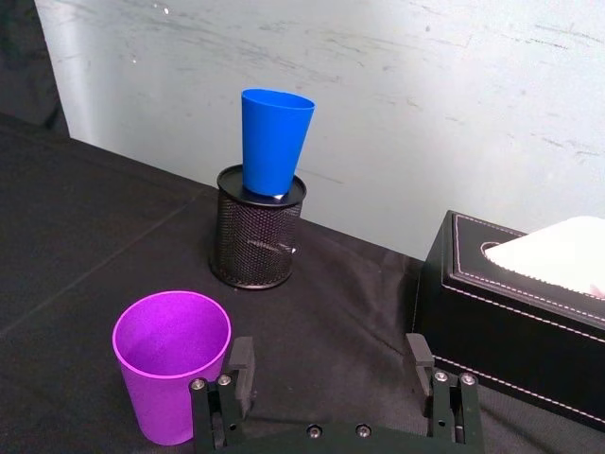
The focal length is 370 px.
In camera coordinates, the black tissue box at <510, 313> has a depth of 27.7 cm.
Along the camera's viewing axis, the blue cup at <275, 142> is 30.6 cm out.
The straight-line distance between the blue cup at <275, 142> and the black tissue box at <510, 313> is 22.5 cm.
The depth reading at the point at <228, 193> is 32.5 cm.
